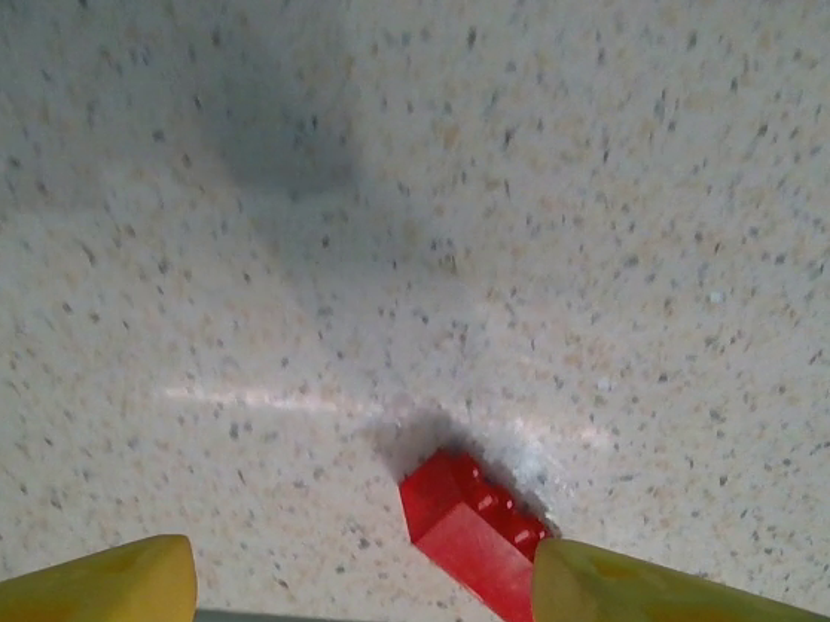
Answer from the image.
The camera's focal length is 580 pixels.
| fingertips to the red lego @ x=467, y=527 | 2.9 in |
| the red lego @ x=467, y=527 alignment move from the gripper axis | right: 1.1 in, down: 1.6 in |
